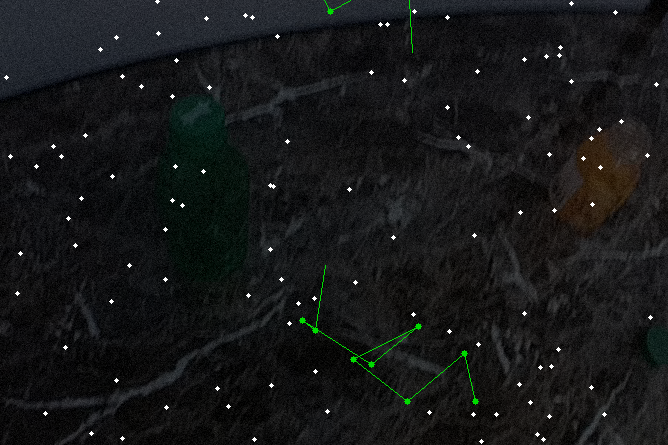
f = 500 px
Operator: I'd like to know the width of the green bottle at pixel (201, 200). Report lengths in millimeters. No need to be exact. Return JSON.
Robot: {"result_mm": 57}
